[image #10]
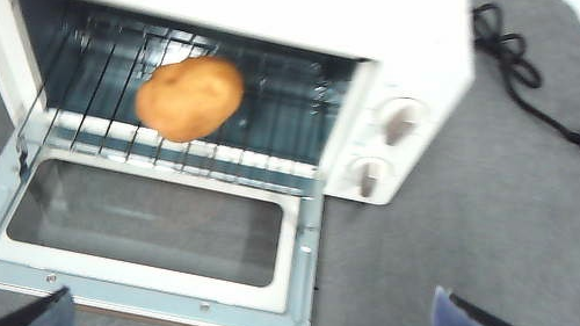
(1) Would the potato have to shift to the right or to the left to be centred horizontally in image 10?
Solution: Right
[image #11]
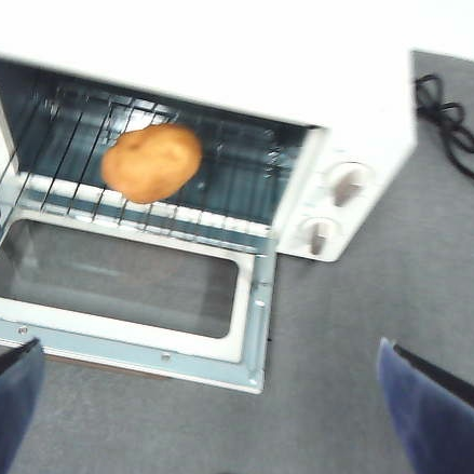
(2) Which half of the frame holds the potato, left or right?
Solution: Left
